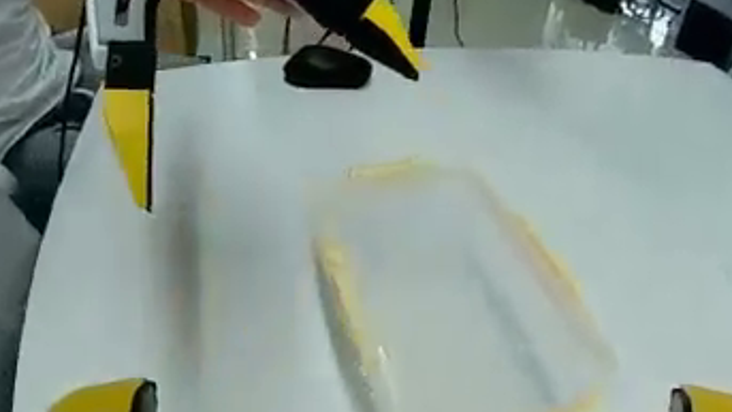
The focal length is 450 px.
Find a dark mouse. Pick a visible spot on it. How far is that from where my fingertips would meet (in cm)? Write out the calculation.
Where the fingertips would meet: at (440, 354), depth ~ 12.8 cm
Dark mouse: at (319, 65), depth ~ 49.1 cm
Forward = object depth - fingertip depth = 49.1 - 12.8 = 36.3 cm
Right of the fingertips ~ -10.6 cm
Down from the fingertips ~ -17.4 cm
Straight-line distance = sqrt(forward**2 + right**2 + down**2) = sqrt(36.3**2 + (-10.6)**2 + (-17.4)**2) = 41.6 cm
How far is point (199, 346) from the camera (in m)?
0.237
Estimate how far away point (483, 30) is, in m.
3.010
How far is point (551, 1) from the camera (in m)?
4.051
